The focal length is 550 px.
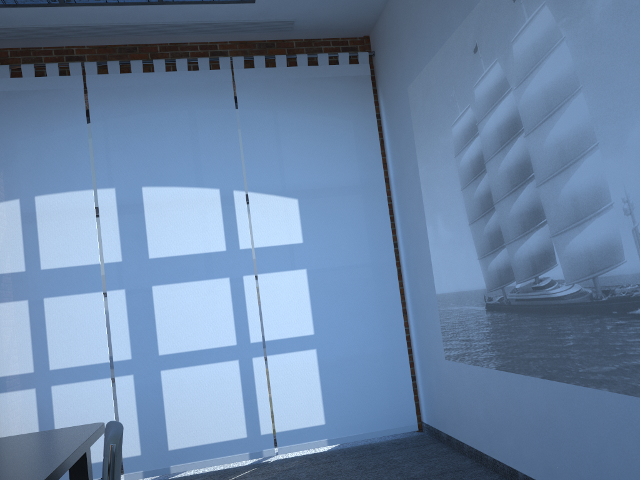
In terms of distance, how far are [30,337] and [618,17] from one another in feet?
15.6

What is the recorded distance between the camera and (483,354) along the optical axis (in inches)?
156

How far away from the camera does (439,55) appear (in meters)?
4.14

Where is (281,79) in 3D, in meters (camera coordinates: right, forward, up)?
(-0.37, 5.37, 1.78)

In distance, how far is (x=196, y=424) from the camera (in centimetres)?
493

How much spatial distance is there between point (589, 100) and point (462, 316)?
201 cm

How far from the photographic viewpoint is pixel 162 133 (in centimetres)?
512

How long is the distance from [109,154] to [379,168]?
2541mm

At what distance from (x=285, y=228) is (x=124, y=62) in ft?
6.98

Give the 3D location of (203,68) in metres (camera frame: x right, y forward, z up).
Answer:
(-1.10, 5.24, 1.83)

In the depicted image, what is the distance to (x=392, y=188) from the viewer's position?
5.49 meters

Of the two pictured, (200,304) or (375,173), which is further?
(375,173)

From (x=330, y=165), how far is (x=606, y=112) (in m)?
3.11

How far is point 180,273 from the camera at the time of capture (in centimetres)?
503

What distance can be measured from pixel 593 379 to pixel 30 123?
15.9ft

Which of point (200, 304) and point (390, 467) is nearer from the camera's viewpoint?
point (390, 467)

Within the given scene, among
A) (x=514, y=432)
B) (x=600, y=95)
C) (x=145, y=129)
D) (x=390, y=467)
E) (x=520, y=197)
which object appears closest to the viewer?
(x=600, y=95)

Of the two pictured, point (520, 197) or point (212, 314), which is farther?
point (212, 314)

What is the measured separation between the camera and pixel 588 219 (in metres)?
2.72

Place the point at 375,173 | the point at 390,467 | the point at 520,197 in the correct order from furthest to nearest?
the point at 375,173 → the point at 390,467 → the point at 520,197

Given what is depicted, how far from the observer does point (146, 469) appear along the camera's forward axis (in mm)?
4815

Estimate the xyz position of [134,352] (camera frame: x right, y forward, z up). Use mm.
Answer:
(-1641, 4889, -801)

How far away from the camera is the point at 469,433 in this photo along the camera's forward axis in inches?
170
